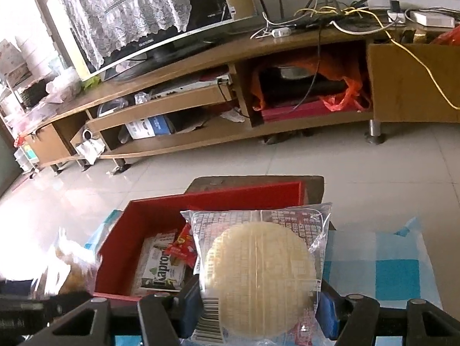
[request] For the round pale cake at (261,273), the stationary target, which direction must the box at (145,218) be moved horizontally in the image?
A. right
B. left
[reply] A
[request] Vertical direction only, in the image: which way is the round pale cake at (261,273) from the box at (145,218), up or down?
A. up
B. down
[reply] B
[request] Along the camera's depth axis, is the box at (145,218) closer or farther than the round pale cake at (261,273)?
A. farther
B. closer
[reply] A
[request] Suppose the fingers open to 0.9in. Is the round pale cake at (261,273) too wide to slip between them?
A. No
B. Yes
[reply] B
